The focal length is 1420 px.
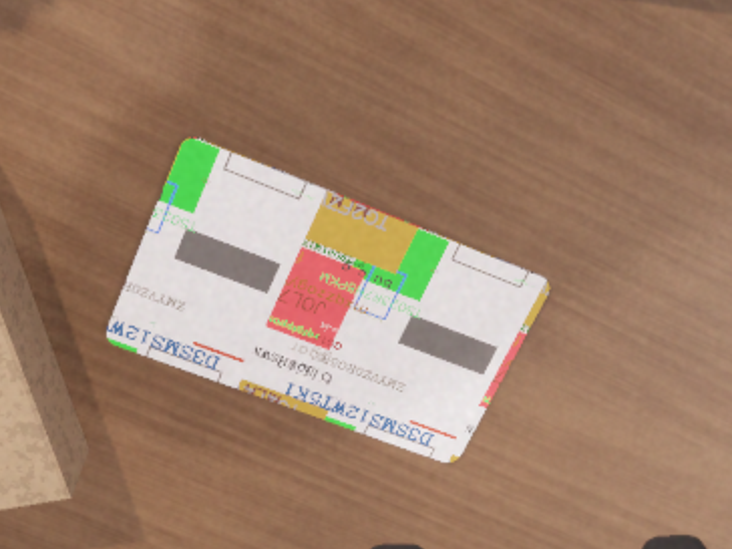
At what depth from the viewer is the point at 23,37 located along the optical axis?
29.6 cm

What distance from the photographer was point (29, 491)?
32.1cm

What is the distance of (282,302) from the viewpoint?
12.62 inches

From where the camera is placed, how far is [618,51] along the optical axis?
29.2 cm

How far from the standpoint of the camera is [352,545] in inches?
13.84

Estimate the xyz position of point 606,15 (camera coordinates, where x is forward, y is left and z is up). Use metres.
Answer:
(0.288, -0.049, 0.053)

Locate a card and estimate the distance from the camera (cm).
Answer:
[322,302], 32.0 cm

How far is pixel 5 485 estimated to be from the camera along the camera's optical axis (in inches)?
12.63

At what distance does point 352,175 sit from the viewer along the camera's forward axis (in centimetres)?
30.7

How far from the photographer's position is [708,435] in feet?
1.095
